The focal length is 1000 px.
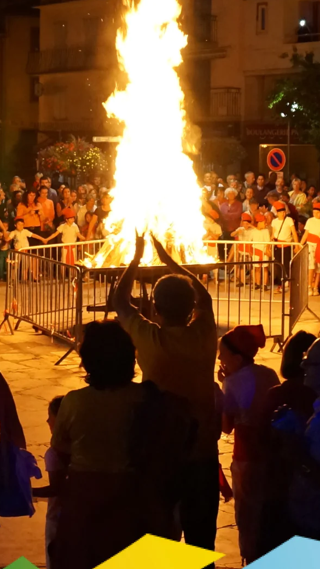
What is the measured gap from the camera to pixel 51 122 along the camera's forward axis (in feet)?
152

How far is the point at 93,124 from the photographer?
43756mm

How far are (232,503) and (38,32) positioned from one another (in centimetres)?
4650

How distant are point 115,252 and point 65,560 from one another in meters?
9.53

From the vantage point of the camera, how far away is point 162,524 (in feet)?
13.9

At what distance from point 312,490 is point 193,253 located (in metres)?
9.32

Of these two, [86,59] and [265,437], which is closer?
[265,437]

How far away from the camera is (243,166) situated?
3612 centimetres

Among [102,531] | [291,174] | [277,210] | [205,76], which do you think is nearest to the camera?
[102,531]

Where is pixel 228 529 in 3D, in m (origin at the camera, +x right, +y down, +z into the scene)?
(0.45, 1.60, 6.69)

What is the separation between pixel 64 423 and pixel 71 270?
7655 mm

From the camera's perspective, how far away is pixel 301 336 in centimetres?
574

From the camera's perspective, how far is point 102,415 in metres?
3.99

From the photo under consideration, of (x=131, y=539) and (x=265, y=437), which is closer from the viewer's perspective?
(x=131, y=539)

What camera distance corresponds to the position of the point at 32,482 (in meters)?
7.46

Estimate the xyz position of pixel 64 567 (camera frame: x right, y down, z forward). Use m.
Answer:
(-0.38, 1.12, 4.10)

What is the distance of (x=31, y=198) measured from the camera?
61.4 feet

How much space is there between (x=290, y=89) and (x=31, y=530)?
26.2 metres

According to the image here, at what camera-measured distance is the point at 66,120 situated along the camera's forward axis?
149 feet

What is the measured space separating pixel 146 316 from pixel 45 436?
3.15 m

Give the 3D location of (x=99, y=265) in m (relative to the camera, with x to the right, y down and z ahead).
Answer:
(-0.81, -0.26, 13.49)

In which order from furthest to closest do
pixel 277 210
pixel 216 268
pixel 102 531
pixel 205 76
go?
1. pixel 205 76
2. pixel 277 210
3. pixel 216 268
4. pixel 102 531
